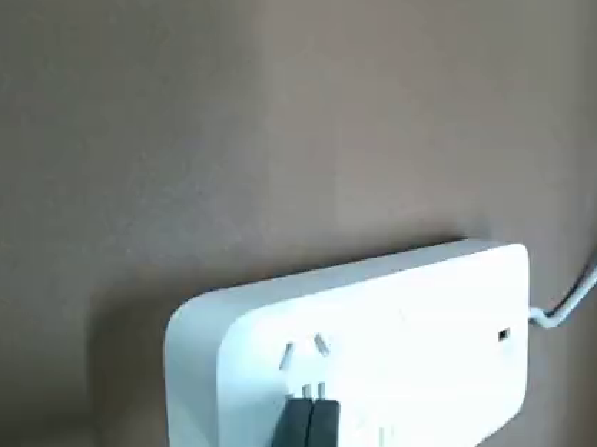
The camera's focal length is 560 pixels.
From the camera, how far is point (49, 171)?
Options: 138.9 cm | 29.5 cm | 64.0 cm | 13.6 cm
13.6 cm
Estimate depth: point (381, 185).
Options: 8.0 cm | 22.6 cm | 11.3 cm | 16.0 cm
22.6 cm
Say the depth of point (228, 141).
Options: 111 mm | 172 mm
172 mm
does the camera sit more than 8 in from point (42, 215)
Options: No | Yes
No
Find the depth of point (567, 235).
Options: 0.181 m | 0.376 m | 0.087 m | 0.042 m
0.376 m
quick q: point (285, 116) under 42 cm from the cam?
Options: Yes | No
Yes
